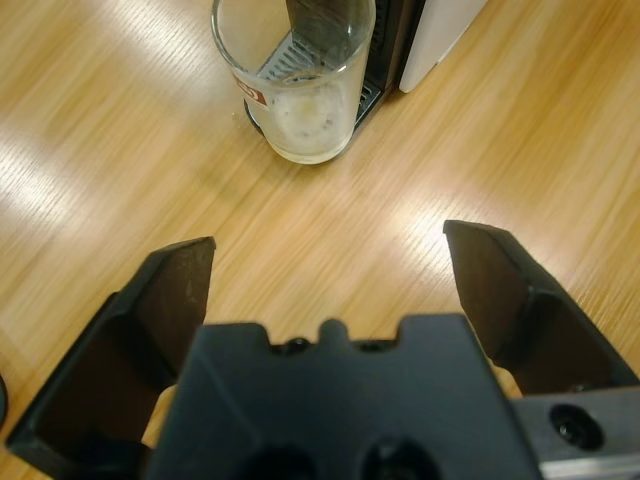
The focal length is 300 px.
Tell me which of the spot at (624, 256) and the coffee @ (307, 118) is more distant from the lens. Return JSON.
Answer:
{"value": "spot at (624, 256)"}
Depth reading at the spot at (592, 266)? [m] Return JSON.
Answer:
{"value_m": 0.221}
what is distance of the spot at (405, 54) to the camera
[m] Return JSON.
Answer:
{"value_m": 0.193}
Depth of the spot at (260, 147) from the viewer? [m] Return JSON.
Answer:
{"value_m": 0.235}
How far does the camera sit from the spot at (19, 147)? [m] Return JSON.
Answer:
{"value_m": 0.237}
Is the spot at (162, 194) less than 0.1 m out from the lens? Return JSON.
Answer:
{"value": false}
